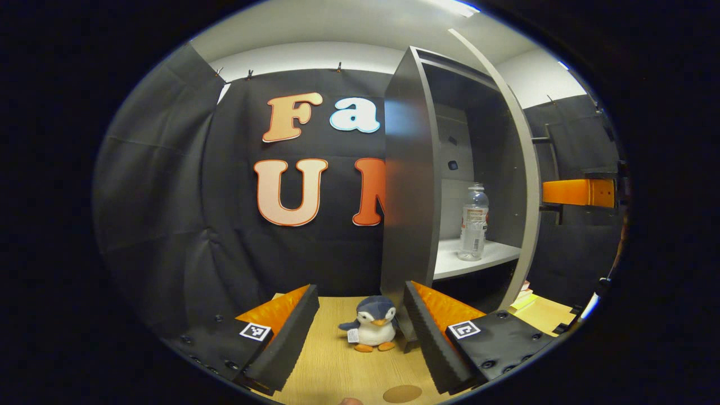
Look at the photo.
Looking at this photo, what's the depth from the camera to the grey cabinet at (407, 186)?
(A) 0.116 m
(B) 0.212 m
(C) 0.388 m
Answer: (C)
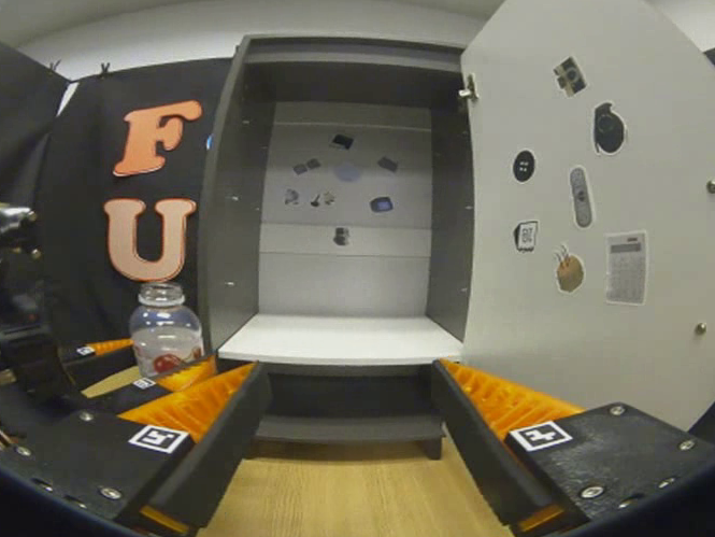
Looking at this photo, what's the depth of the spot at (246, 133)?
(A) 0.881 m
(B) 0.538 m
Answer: (B)
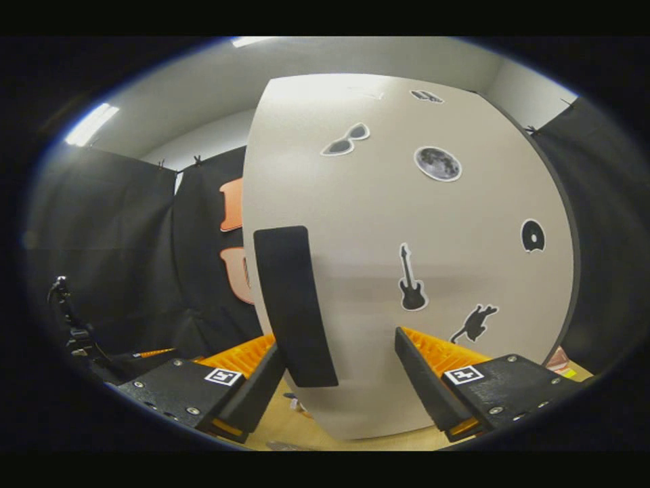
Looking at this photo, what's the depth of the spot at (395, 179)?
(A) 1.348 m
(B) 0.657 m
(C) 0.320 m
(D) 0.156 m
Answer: (D)
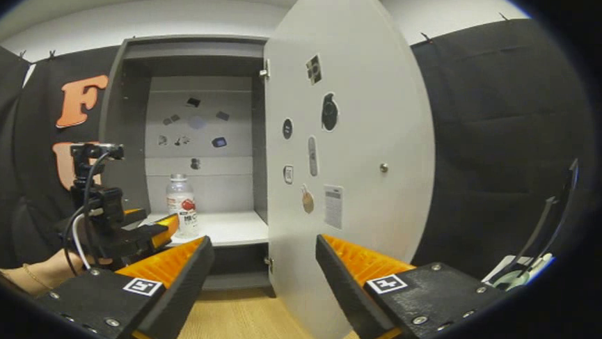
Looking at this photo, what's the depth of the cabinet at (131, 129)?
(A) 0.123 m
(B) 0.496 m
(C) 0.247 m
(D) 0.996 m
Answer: (B)
